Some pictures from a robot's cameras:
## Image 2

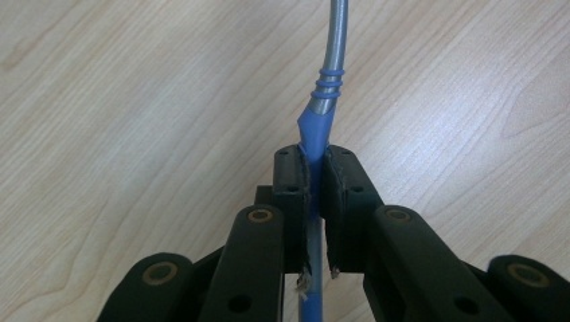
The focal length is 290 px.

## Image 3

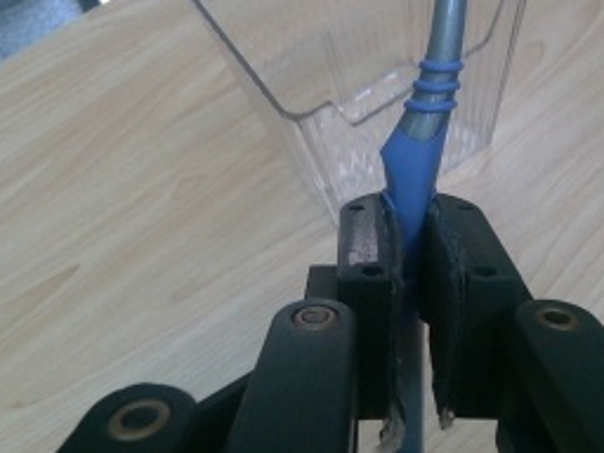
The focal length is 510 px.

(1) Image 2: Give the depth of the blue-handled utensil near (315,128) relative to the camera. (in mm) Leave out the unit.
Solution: 94
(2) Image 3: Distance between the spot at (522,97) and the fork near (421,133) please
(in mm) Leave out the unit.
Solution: 222
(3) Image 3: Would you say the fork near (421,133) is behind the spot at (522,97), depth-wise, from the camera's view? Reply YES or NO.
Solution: NO
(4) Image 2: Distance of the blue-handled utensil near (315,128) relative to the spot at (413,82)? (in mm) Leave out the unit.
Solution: 87
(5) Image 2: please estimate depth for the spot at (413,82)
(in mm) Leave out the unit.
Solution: 152
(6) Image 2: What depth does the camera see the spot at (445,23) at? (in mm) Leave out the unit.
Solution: 150
